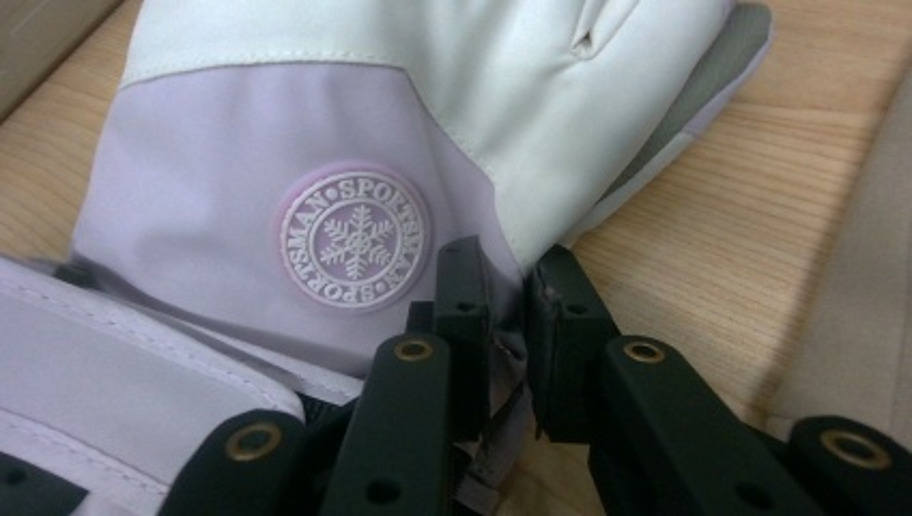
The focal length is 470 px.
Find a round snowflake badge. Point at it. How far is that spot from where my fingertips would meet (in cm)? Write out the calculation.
Where the fingertips would meet: at (492, 284), depth ≈ 11.2 cm
Round snowflake badge: at (353, 226), depth ≈ 8.7 cm
Ahead = object depth - fingertip depth = 8.7 - 11.2 = -2.5 cm
Right of the fingertips ≈ -2.8 cm
Down from the fingertips ≈ -1.2 cm
Straight-line distance = sqrt(ahead^2 + right^2 + down^2) = sqrt((-2.5)^2 + (-2.8)^2 + (-1.2)^2) = 3.9 cm
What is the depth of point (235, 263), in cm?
8.6
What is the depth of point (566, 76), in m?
0.087
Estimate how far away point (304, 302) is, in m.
0.089
